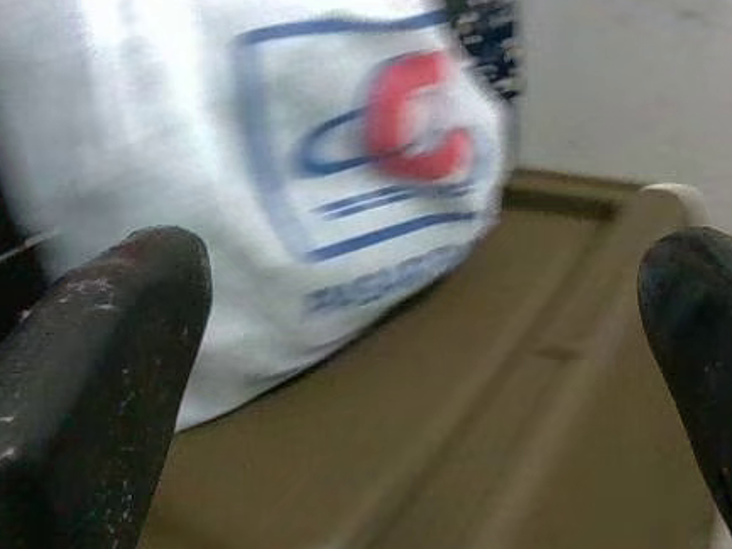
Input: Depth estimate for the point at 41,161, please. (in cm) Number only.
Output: 27
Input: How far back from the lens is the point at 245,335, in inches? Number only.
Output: 11
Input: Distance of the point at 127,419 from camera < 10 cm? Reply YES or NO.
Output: YES
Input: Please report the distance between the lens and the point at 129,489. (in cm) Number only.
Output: 8
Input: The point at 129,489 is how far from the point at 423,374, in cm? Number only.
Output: 24
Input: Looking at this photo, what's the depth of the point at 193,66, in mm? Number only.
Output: 268
